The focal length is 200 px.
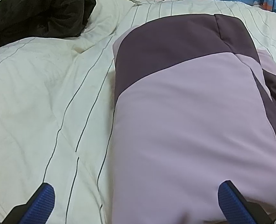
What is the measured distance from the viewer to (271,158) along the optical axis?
0.492 ft

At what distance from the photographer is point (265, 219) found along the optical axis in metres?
0.063

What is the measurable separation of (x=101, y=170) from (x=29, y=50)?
0.377 m

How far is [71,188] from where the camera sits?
10.44 inches

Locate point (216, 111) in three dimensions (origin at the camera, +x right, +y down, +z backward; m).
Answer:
(0.078, -0.001, -0.187)

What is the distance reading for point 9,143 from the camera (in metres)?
0.278

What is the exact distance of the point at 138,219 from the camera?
0.160 meters

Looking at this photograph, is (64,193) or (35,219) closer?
(35,219)

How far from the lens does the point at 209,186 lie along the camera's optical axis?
0.150 metres

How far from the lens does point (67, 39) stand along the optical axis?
569 mm

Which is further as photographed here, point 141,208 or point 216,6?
point 216,6

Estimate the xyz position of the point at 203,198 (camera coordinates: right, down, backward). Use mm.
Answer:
(55, 71, -147)

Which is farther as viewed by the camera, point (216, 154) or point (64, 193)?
point (64, 193)

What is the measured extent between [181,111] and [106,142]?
175mm

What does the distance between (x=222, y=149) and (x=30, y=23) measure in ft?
1.934

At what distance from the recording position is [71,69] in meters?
0.515

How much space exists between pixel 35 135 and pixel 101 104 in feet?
0.486
